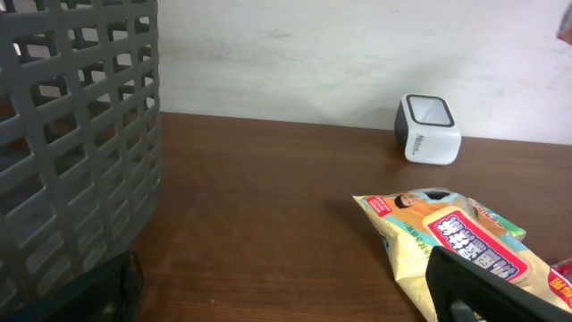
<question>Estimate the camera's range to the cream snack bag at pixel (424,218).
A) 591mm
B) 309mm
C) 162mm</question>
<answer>B) 309mm</answer>
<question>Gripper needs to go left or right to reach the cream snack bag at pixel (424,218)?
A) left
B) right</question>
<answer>B) right</answer>
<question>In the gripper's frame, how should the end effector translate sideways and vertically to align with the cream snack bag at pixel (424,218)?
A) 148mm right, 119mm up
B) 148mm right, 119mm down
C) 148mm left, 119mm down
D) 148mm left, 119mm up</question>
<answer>B) 148mm right, 119mm down</answer>
